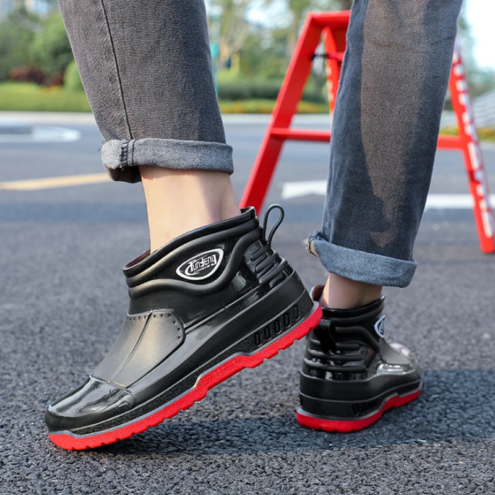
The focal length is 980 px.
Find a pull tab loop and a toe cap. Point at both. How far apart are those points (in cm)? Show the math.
Pull tab loop: pixel (276, 223), depth ≈ 110.2 cm
Toe cap: pixel (88, 405), depth ≈ 102.8 cm
Offset in the image plane ≈ 27.7 cm
Depth offset = 110.2 − 102.8 = 7.4 cm
Total distance = √(offset in the image plane² + depth offset²) = √(27.7² + 7.4²) = 28.7 cm
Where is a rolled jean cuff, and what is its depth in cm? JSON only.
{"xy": [163, 156], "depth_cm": 100.5}
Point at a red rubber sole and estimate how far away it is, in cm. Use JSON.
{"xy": [191, 395], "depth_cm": 102.2}
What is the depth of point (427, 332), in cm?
148.6
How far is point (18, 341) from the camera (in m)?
1.396
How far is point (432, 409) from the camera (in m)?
1.177
